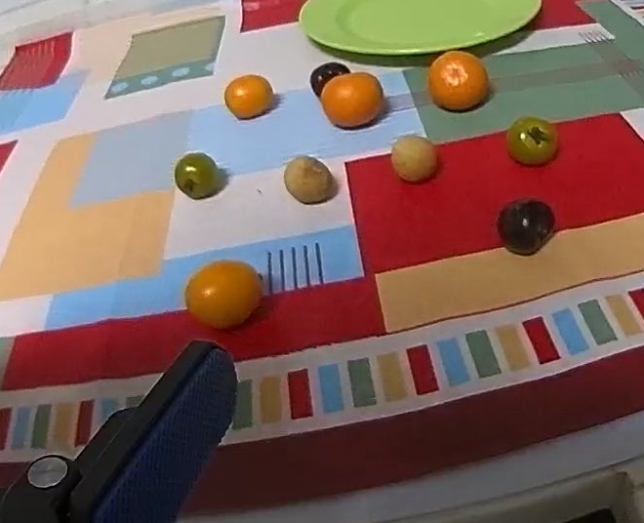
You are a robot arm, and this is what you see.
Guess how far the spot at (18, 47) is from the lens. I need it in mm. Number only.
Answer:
625
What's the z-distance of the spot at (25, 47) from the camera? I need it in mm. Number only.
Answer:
623
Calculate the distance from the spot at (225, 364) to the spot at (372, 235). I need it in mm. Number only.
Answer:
215
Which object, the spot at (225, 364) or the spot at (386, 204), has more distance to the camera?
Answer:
spot at (386, 204)
